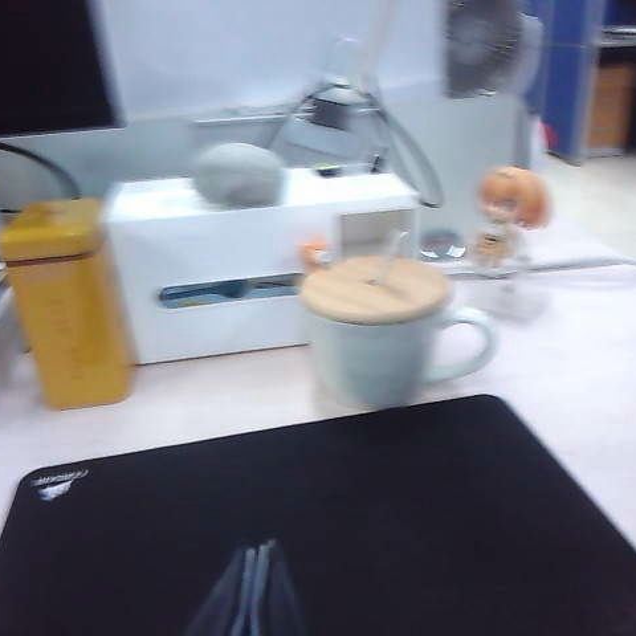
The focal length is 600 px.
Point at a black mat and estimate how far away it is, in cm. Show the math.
Pixel: (319, 516)
Endpoints: (8, 515), (604, 515)
Size in pixels = 604 - 8 = 596 px
Actual size ~ 32.8 cm
Distance = focal length * actual size / size in pixels = 600 * 32.8 / 596 = 33.0 cm
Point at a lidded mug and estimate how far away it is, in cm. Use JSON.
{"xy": [380, 331], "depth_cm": 37.9}
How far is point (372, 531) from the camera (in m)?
0.318
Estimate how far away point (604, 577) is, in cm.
28.5
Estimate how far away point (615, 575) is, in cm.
28.6
